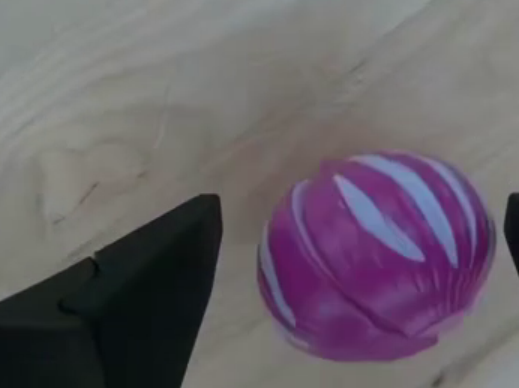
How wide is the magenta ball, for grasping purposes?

approx. 1.9 in

